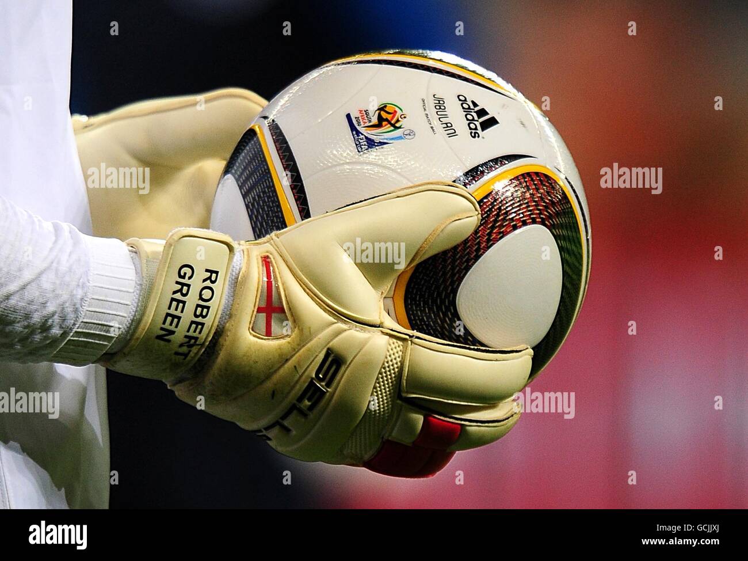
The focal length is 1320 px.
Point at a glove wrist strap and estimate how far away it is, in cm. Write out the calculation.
Position in the image: (176, 303)
Edges: (147, 376), (206, 230)
Apparent size = sqrt((206 - 147)^2 + (376 - 230)^2) = 157 px
Real size ≈ 8.2 cm
Distance = focal length * real size / apparent size = 1320 * 8.2 / 157 = 68.9 cm
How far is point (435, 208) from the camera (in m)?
0.736
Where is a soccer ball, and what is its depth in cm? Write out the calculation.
Position in the image: (414, 147)
Edges: (268, 105), (588, 276)
Apparent size = sqrt((588 - 268)^2 + (276 - 105)^2) = 363 px
Real size ≈ 22.3 cm
Distance = focal length * real size / apparent size = 1320 * 22.3 / 363 = 81.1 cm
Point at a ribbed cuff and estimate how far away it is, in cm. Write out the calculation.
Position in the image: (103, 302)
Edges: (82, 364), (122, 242)
Apparent size = sqrt((122 - 82)^2 + (364 - 242)^2) = 128 px
Real size ≈ 6.5 cm
Distance = focal length * real size / apparent size = 1320 * 6.5 / 128 = 67.0 cm
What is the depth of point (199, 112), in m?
1.026
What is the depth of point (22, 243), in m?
0.639
